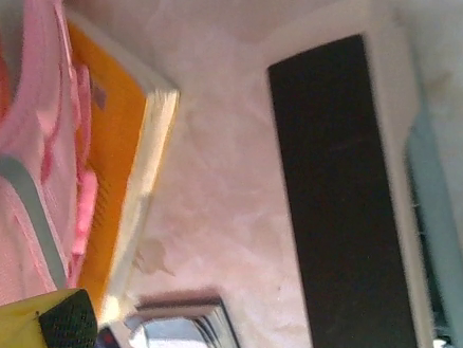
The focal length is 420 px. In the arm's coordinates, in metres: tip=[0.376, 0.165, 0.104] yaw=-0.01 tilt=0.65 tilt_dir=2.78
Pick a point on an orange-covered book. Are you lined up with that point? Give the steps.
Orange-covered book: pixel (124, 169)
Spot straight below the gripper: (361, 248)
Gap right in the picture ≈ -0.171 m
Gap up in the picture ≈ -0.013 m (measured parallel to the ground, though from here the point appears above the landing spot)
Picture right, in the arm's axes = (cos(yaw), sin(yaw)) = (cos(-0.01), sin(-0.01)) = (1.000, -0.010)
Picture up, in the arm's axes = (-sin(yaw), cos(yaw)) = (0.010, 1.000)
Move = gap right · picture right + gap up · picture up = -0.171 · (1.000, -0.010) + (-0.013) · (0.010, 1.000) = (-0.171, -0.011) m
Goal = tip + move = (0.376, 0.165) + (-0.171, -0.011) = (0.205, 0.154) m
Length of the move = √((-0.171)² + (-0.011)²) = 0.171 m
Lined up (within 0.02 m)? 0.171 ≥ 0.02, so no
